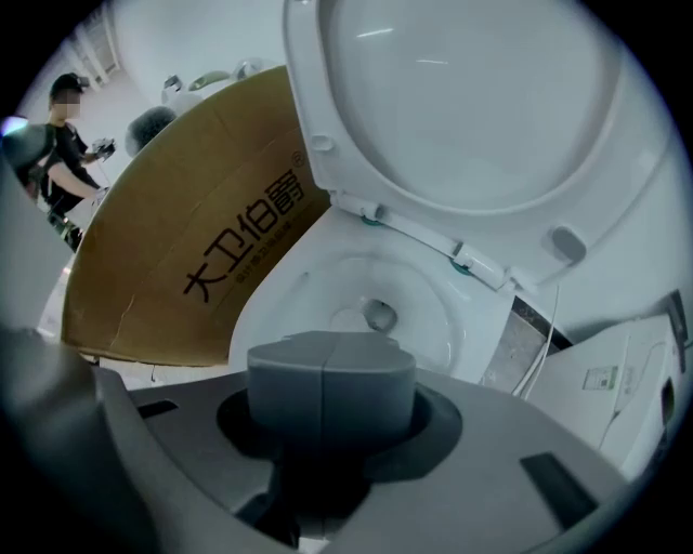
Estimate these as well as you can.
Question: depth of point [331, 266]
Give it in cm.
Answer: 32.5

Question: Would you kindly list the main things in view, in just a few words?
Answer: Toilet, cardboard, person, grey device, white cable

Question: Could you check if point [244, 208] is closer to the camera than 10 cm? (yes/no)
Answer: no

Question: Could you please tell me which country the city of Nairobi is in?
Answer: Nairobi is in Kenya.

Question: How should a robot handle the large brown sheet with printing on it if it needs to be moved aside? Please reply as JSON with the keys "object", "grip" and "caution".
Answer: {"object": "brown cardboard sheet", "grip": "pinch a free edge gently", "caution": "move it slowly so that it does not bend, tear or knock into things nearby"}

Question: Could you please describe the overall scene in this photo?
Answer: A fisheye view looks down on a white toilet with its bowl open, with part of a grey device in the foreground. A large piece of brown cardboard with Chinese lettering stands beside it. In the background at the left, a person in dark clothes and a dark cap is holding something in their hands.

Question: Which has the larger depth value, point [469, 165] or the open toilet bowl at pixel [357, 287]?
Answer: open toilet bowl at pixel [357, 287]

